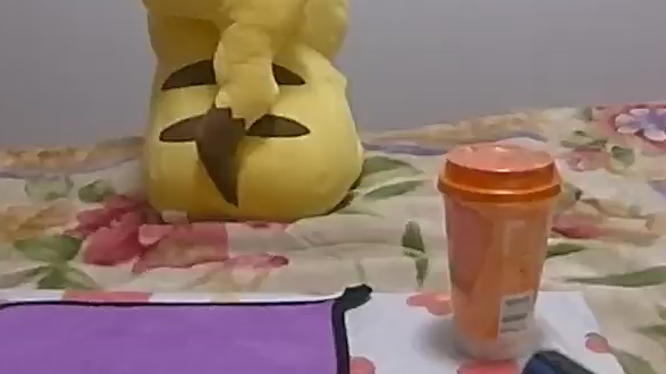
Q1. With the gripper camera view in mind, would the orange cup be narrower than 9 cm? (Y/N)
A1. Y

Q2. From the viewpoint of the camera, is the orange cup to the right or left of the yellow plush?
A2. right

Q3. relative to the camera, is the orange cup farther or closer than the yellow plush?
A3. closer

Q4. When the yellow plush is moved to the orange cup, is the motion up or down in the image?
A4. down

